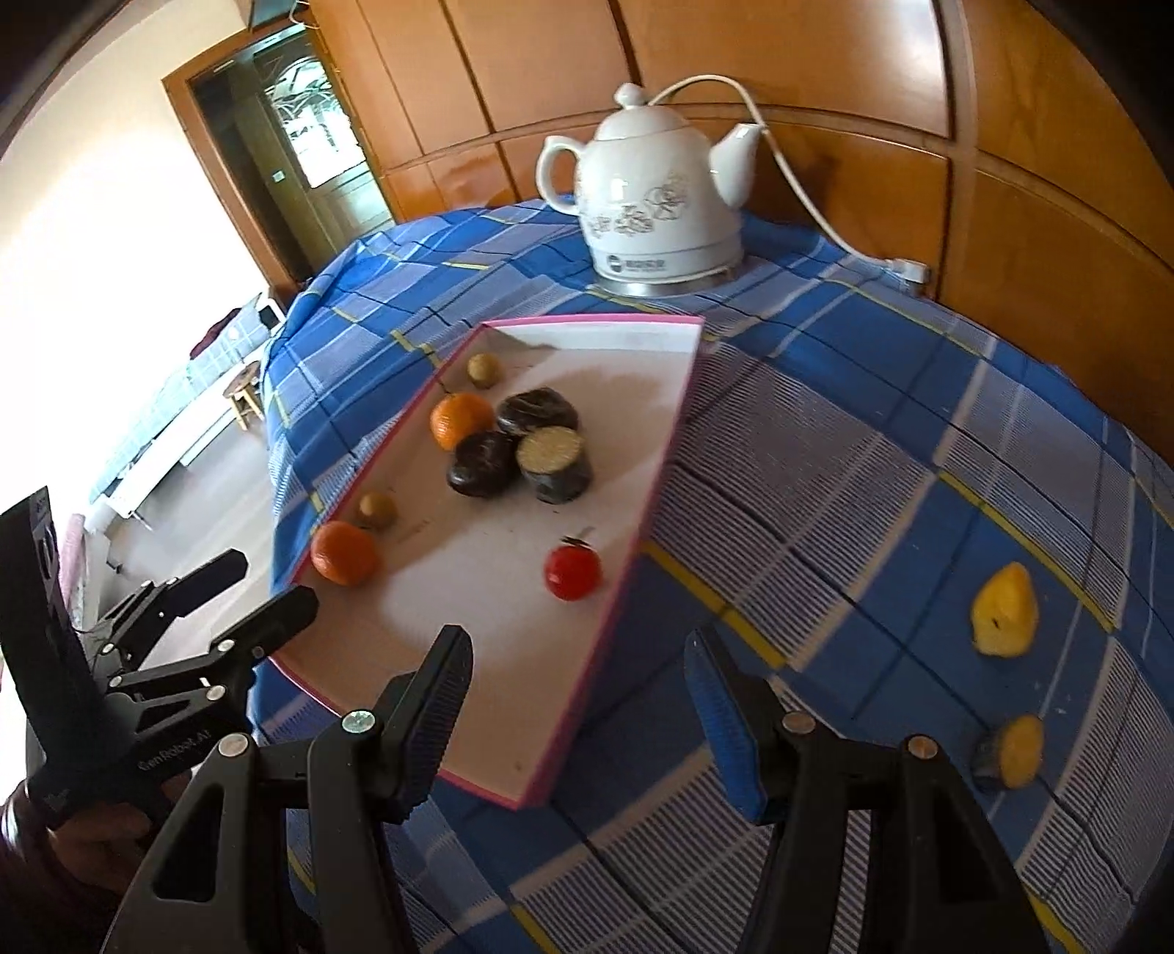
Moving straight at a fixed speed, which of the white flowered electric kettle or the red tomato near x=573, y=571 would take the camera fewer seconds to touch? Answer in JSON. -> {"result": "the red tomato"}
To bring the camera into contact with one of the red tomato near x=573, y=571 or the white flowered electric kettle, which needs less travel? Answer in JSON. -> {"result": "the red tomato"}
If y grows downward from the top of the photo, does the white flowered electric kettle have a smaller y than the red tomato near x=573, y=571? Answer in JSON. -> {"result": "yes"}
